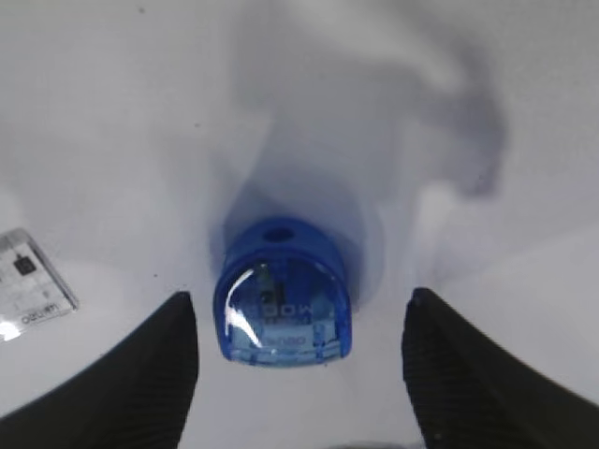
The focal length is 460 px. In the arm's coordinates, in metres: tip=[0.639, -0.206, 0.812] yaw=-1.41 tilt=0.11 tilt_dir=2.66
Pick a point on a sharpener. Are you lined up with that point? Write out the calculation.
Sharpener: at (283, 305)
Going straight down, the gripper lands at: (296, 303)
Error right in the image ≈ -0.004 m
Error up in the image ≈ 0.002 m
Image right, in the arm's axes = (cos(yaw), sin(yaw)) = (cos(-1.41), sin(-1.41)) = (0.160, -0.987)
Image up, in the arm's axes = (-sin(yaw), cos(yaw)) = (0.987, 0.160)
Move = error right × image right + error up × image up = -0.004 × (0.160, -0.987) + 0.002 × (0.987, 0.160) = (0.001, 0.004) m
Target = tip + move = (0.639, -0.206) + (0.001, 0.004) = (0.640, -0.202) m
Distance to move = √(0.001² + 0.004²) = 0.004 m
Lined up (within 0.02 m)? 0.004 < 0.02, so yes
